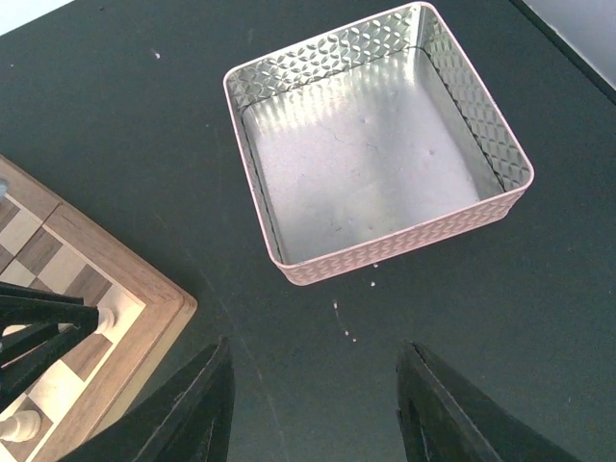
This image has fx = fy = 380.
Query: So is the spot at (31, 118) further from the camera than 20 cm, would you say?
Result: Yes
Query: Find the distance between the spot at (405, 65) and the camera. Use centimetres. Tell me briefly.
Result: Looks like 32.2 cm.
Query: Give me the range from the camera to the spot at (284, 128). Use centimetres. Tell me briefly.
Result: The spot at (284, 128) sits about 32.2 cm away.
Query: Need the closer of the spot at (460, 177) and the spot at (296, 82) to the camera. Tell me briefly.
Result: The spot at (460, 177).
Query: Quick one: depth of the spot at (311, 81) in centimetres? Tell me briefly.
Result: The camera is 33.1 cm from the spot at (311, 81).
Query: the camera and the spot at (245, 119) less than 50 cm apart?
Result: Yes
